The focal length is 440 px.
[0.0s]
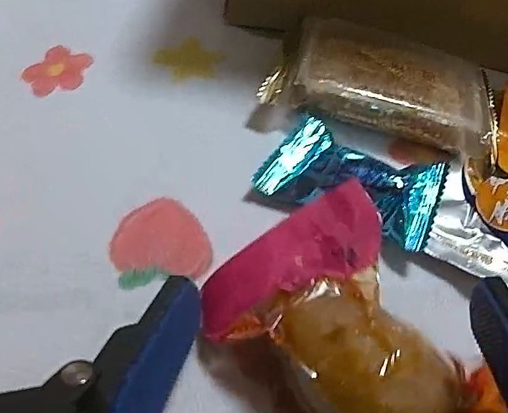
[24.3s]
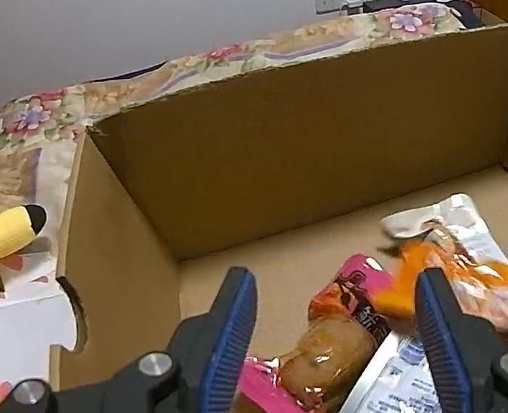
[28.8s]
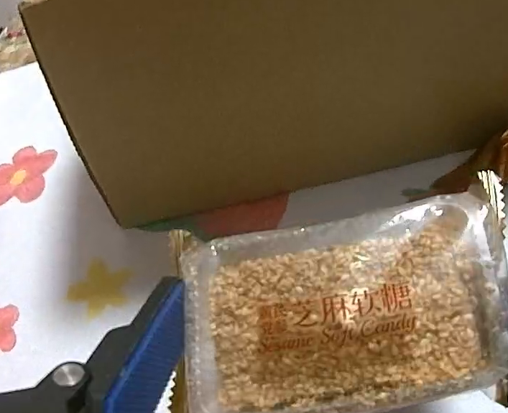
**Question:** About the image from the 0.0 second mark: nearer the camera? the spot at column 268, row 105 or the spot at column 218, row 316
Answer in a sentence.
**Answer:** Of the spot at column 268, row 105 and the spot at column 218, row 316, the camera is closer to the spot at column 218, row 316.

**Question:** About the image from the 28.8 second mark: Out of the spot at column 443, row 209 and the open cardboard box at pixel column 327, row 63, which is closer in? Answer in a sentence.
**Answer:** For the spot at column 443, row 209 versus the open cardboard box at pixel column 327, row 63, closer to the camera is the spot at column 443, row 209.

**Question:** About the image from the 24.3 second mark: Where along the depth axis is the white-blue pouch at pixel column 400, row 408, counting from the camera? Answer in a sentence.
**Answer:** In camera coordinates, the white-blue pouch at pixel column 400, row 408 has a depth of 19.0 cm.

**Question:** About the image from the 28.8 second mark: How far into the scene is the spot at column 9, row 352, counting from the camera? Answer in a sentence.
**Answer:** Measured from the camera, the spot at column 9, row 352 is 18.1 cm away.

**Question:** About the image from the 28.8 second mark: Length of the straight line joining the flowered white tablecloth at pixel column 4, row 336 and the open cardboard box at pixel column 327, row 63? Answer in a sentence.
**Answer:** The flowered white tablecloth at pixel column 4, row 336 and the open cardboard box at pixel column 327, row 63 sit about 19.6 cm from each other.

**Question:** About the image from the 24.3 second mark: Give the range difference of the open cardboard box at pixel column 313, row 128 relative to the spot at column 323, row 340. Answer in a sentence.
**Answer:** The front-to-back separation from the spot at column 323, row 340 back to the open cardboard box at pixel column 313, row 128 is 4.2 cm.

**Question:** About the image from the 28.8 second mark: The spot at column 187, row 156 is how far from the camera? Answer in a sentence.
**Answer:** The camera is separated from the spot at column 187, row 156 by 18.9 cm.

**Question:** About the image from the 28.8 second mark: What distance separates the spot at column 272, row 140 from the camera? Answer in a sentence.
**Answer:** In camera coordinates, the spot at column 272, row 140 has a depth of 19.1 cm.

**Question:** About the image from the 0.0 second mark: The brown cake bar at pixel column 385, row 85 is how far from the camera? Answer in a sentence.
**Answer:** The camera's distance to the brown cake bar at pixel column 385, row 85 comes out to 17.3 cm.

